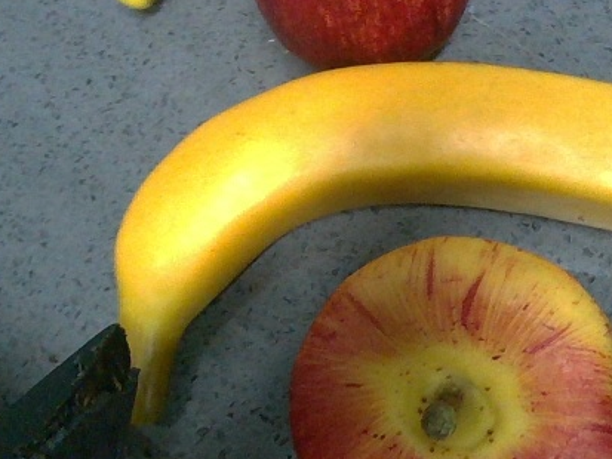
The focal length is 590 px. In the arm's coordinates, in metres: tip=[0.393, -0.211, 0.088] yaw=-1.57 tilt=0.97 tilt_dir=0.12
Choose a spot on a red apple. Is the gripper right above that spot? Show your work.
Red apple: at (469, 397)
Going straight down, the gripper lands at: (366, 345)
Error right in the image ≈ 0.018 m
Error up in the image ≈ -0.009 m
Image right, in the arm's axes = (cos(yaw), sin(yaw)) = (cos(-1.57), sin(-1.57)) = (0.001, -1.000)
Image up, in the arm's axes = (-sin(yaw), cos(yaw)) = (1.000, 0.001)
Move = error right × image right + error up × image up = 0.018 × (0.001, -1.000) + (-0.009) × (1.000, 0.001) = (-0.009, -0.018) m
Goal = tip + move = (0.393, -0.211) + (-0.009, -0.018) = (0.384, -0.229) m
Length of the move = √((-0.009)² + (-0.018)²) = 0.02012 m
Lined up (within 0.02 m)? 0.02012 ≥ 0.02, so no
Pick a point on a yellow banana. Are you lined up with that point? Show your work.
Yellow banana: at (430, 162)
Going straight down, the gripper lands at: (366, 345)
Error right in the image ≈ 0.015 m
Error up in the image ≈ 0.051 m
Image right, in the arm's axes = (cos(yaw), sin(yaw)) = (cos(-1.57), sin(-1.57)) = (0.001, -1.000)
Image up, in the arm's axes = (-sin(yaw), cos(yaw)) = (1.000, 0.001)
Move = error right × image right + error up × image up = 0.015 × (0.001, -1.000) + 0.051 × (1.000, 0.001) = (0.051, -0.015) m
Goal = tip + move = (0.393, -0.211) + (0.051, -0.015) = (0.444, -0.226) m
Length of the move = √(0.051² + (-0.015)²) = 0.053 m
Lined up (within 0.02 m)? 0.053 ≥ 0.02, so no
